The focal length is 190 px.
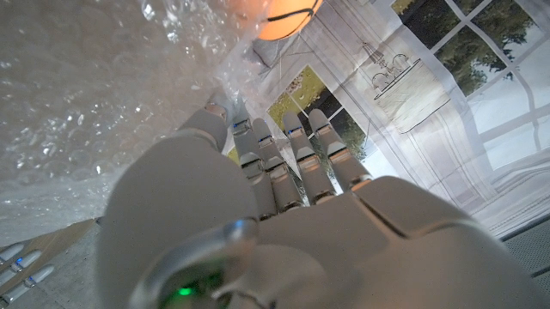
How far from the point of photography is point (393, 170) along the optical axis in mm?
517

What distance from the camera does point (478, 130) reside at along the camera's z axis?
46.0 cm

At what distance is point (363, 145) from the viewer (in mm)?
474

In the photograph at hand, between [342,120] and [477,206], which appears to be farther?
[477,206]

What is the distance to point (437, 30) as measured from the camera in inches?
16.07

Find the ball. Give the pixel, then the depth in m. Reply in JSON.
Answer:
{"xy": [288, 20], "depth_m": 0.190}

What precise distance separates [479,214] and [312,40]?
2.186 feet

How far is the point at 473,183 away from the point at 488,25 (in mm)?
372

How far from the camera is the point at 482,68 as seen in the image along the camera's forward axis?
0.400 meters

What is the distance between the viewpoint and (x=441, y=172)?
52.9 cm

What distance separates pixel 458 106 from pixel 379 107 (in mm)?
169

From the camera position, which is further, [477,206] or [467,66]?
[477,206]

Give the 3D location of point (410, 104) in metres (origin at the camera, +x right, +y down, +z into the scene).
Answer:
(0.315, -0.116, 0.432)

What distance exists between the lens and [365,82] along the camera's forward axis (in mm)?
440

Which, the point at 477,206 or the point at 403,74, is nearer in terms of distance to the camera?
the point at 403,74

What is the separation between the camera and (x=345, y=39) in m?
0.442

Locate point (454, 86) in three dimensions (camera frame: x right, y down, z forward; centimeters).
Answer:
(39.7, -14.7, 41.4)

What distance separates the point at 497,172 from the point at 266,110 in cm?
65.4
